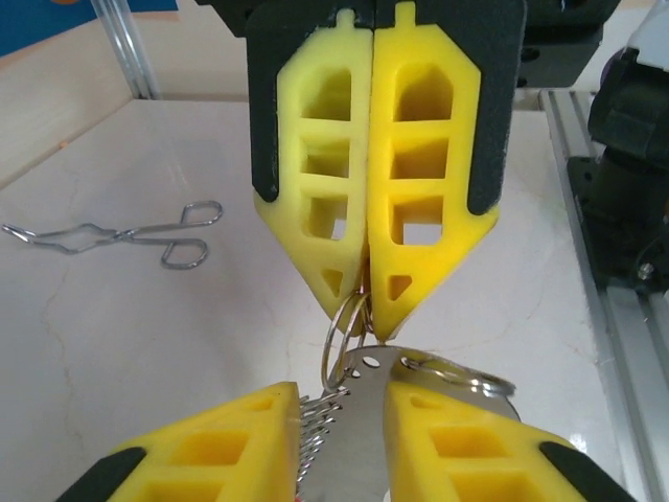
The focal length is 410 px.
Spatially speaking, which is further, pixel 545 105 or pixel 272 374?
pixel 545 105

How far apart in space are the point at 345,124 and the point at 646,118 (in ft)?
1.097

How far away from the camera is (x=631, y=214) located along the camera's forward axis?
36.9cm

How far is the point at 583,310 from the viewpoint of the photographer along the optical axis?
1.075 ft

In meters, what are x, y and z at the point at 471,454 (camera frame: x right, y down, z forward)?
(0.024, 0.036, 0.073)

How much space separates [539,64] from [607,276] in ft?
0.980

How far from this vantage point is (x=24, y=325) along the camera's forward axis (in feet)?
1.202

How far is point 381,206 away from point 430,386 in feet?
0.136

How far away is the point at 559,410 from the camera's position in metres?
0.270

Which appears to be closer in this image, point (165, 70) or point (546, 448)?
point (546, 448)

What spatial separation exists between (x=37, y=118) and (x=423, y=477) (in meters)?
0.778

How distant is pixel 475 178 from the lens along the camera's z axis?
77mm

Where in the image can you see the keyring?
(361, 440)

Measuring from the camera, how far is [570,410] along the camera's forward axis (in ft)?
0.885

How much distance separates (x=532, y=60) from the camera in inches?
4.29

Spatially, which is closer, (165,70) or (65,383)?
(65,383)

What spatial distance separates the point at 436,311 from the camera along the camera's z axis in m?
0.339

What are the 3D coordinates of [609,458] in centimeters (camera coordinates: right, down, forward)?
(16.6, 12.6, 24.6)
